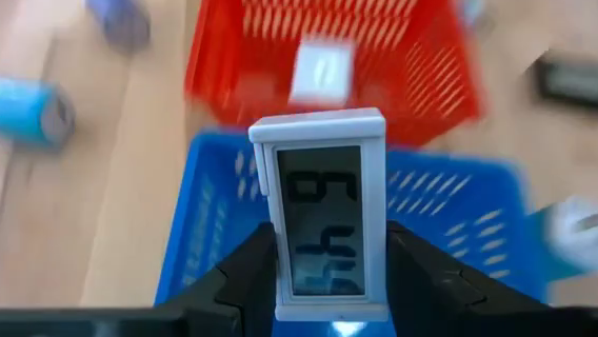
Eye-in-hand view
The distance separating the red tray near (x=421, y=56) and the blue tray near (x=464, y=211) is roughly 4.5 inches.
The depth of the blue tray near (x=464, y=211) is 7.1 inches.
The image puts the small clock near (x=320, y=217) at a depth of 3.8 inches.
